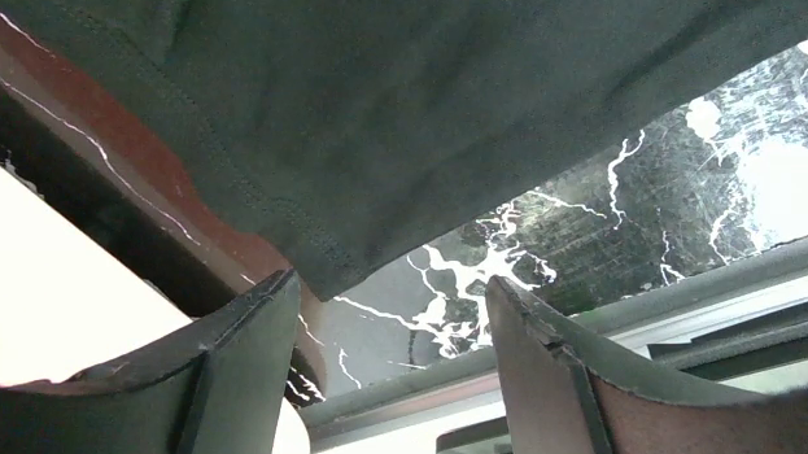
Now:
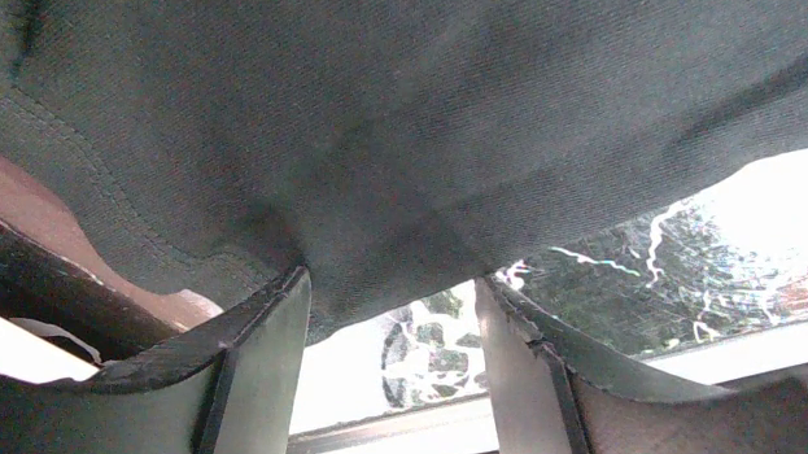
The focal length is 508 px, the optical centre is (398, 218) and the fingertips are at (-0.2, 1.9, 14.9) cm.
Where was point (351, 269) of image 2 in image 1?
[381, 214]
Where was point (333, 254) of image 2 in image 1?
[368, 201]
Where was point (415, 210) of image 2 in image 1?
[428, 159]
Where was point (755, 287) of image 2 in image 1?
[702, 227]
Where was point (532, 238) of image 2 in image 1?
[516, 178]
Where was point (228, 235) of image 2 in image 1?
[293, 182]
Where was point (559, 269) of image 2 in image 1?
[542, 212]
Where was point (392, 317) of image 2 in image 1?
[414, 264]
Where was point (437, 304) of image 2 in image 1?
[450, 251]
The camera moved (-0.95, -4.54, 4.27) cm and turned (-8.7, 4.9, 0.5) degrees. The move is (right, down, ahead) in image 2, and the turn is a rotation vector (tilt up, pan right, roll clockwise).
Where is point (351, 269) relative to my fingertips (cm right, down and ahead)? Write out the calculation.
Same point in image 1: (381, 214)
Lens distortion: small
Without the rotation = (381, 214) rotated by (8.7, -4.9, -0.5) degrees = (336, 136)
Parallax in y = 136 − 269 = -133 px
Pixels from centre = 136 − 218 = -82 px
Depth = (focal length × move down − pixels from centre × move ahead) / parallax = (508 × (-4.54) − (-82) × 4.27) / (-133) = (-2306.32 − (-350.14)) / (-133) = -1956.18 / (-133) = 14.7 cm
Right of the camera = (x − centre x) × depth / focal length = (351 − 398) × 14.7 / 508 = -1.4 cm
Down from the camera = (y − centre y) × depth / focal length = (269 − 218) × 14.7 / 508 = 1.5 cm
From the fingertips = (right, down, depth) − fingertips = (-1.4, 1.5, 14.7) − (-0.2, 1.9, 14.9) = (-1.2, -0.4, -0.2) cm
Between the fingers? yes
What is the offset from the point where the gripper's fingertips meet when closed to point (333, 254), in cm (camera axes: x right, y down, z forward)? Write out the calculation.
Same point in image 1: (368, 201)
Lens distortion: small
Without the rotation = (368, 201) rotated by (8.7, -4.9, -0.5) degrees = (323, 123)
Parallax in y = 123 − 254 = -131 px
Pixels from centre = 123 − 218 = -95 px
Depth = (focal length × move down − pixels from centre × move ahead) / parallax = (508 × (-4.54) − (-95) × 4.27) / (-131) = (-2306.32 − (-405.65)) / (-131) = -1900.67 / (-131) = 14.5 cm
Right of the camera = (x − centre x) × depth / focal length = (333 − 398) × 14.5 / 508 = -1.9 cm
Down from the camera = (y − centre y) × depth / focal length = (254 − 218) × 14.5 / 508 = 1.0 cm
From the fingertips = (right, down, depth) − fingertips = (-1.9, 1.0, 14.5) − (-0.2, 1.9, 14.9) = (-1.7, -0.9, -0.4) cm
Between the fingers? yes
